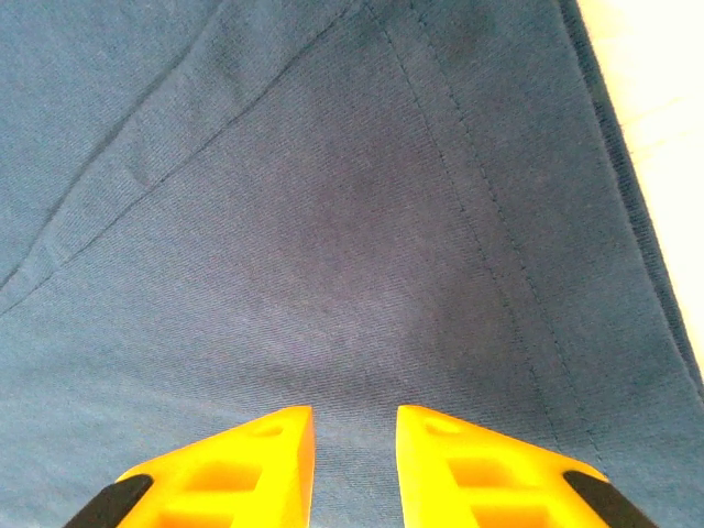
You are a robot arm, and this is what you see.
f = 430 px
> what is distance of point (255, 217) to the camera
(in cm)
~11.2 centimeters
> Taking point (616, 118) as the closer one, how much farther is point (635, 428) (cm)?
~2.5 centimeters
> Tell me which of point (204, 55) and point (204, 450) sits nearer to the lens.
point (204, 450)
